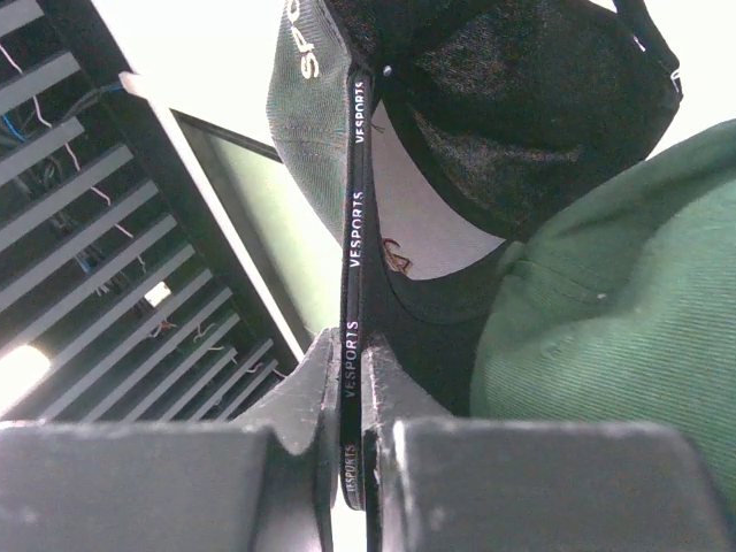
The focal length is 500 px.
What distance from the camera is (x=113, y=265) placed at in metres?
1.719

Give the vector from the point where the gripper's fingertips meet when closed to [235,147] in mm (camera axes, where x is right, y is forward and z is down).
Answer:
(-404, 1381, -415)

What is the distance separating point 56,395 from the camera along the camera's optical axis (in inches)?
69.74

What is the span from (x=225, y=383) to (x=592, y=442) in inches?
99.82

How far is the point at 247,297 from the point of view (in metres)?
2.238

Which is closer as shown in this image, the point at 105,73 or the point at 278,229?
the point at 105,73

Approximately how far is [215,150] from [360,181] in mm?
1608

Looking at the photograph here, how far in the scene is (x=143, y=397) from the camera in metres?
2.074

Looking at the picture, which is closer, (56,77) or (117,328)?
(56,77)

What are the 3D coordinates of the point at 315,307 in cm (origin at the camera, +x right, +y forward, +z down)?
(-23.4, 221.8, 14.1)

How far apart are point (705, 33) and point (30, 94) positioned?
5.155 ft

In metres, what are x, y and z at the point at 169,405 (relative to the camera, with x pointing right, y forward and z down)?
(-0.892, 2.208, 0.582)

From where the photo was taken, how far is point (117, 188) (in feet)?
5.478

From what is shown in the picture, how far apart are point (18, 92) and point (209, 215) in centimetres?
67.9

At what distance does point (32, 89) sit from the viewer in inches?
53.44

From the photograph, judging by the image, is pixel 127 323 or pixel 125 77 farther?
pixel 127 323

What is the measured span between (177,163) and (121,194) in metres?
0.228

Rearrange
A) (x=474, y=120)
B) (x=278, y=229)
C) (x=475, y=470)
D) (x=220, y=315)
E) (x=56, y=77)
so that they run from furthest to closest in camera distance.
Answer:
(x=220, y=315) > (x=278, y=229) > (x=56, y=77) > (x=474, y=120) > (x=475, y=470)

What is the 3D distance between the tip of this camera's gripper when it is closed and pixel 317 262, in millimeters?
1704

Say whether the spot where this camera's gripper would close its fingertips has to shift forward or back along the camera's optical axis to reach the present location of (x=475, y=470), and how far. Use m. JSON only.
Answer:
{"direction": "back", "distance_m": 0.117}

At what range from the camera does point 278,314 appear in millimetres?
2315

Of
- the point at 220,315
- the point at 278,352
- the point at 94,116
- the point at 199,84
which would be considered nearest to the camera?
the point at 199,84

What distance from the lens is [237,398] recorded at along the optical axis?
99.79 inches

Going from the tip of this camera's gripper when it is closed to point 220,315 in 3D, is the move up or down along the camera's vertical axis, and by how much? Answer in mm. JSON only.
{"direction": "down", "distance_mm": 162}

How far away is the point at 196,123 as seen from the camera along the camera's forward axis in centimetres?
144.5

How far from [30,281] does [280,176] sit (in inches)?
33.22

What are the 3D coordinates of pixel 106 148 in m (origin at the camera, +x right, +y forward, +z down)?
(-0.851, 1.601, -0.413)
